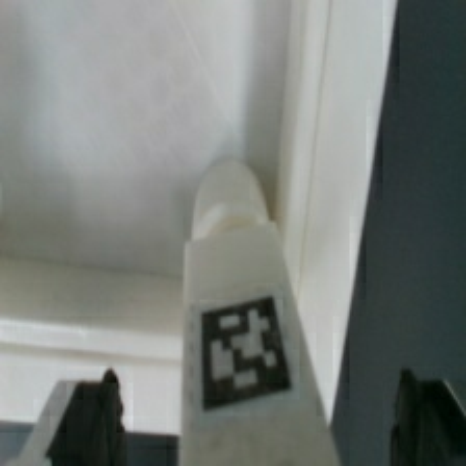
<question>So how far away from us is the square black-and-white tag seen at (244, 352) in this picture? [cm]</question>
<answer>roughly 8.4 cm</answer>
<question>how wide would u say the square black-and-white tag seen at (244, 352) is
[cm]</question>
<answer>roughly 2.0 cm</answer>
